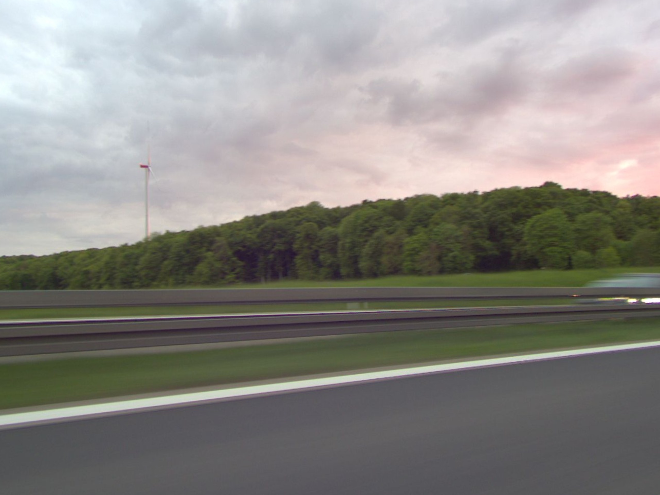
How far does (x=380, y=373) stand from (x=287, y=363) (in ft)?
4.31

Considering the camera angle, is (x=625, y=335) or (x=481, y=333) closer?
(x=481, y=333)

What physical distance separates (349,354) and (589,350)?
5.07 meters

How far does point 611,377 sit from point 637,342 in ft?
15.1

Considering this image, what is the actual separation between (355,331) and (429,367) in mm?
1256

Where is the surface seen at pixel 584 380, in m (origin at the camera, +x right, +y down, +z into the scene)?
(3.54, 1.79, 7.40)

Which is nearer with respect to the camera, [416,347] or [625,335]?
[416,347]

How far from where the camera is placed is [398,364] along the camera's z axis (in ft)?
25.7

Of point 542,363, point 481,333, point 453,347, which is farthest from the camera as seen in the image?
point 481,333

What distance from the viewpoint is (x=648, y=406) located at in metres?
6.12

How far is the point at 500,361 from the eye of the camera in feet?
28.3

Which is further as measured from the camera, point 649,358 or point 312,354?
point 649,358

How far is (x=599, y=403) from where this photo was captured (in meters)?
6.11

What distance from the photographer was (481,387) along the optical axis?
6.66m

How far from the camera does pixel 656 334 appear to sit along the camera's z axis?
1286 cm

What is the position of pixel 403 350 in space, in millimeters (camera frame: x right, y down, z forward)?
(1201, 1653, 8553)

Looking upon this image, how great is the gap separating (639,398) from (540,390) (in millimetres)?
1111

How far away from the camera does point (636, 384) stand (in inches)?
286

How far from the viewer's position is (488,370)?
7673 millimetres

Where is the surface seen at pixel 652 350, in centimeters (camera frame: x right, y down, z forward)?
(626, 195, 1049)

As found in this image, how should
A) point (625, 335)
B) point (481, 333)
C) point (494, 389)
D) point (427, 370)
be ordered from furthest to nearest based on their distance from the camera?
1. point (625, 335)
2. point (481, 333)
3. point (427, 370)
4. point (494, 389)

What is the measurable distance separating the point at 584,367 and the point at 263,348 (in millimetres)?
5150

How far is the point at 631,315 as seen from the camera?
1337 cm
